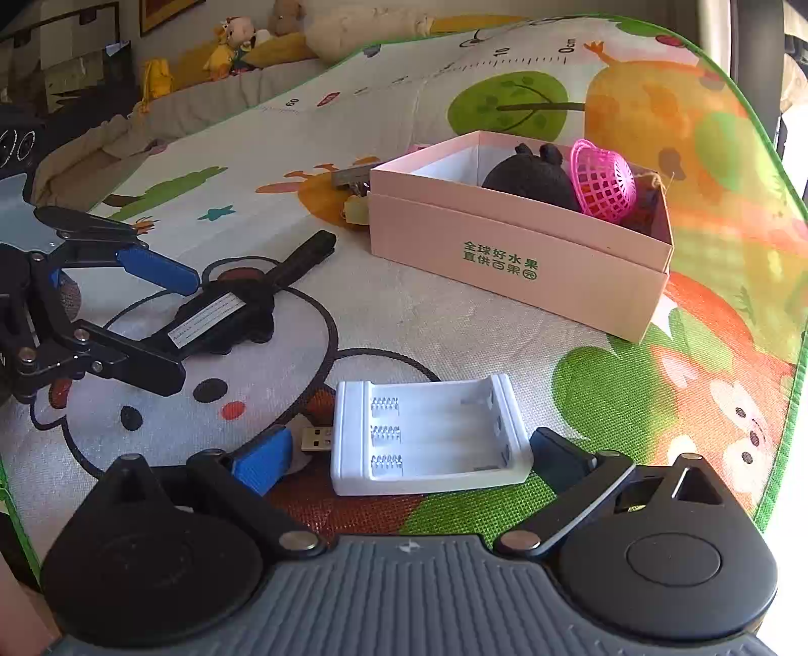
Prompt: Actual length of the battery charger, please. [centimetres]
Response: about 7.0 cm

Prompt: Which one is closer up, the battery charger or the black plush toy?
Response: the battery charger

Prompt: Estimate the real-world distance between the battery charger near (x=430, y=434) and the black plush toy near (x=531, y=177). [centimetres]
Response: about 20.4 cm

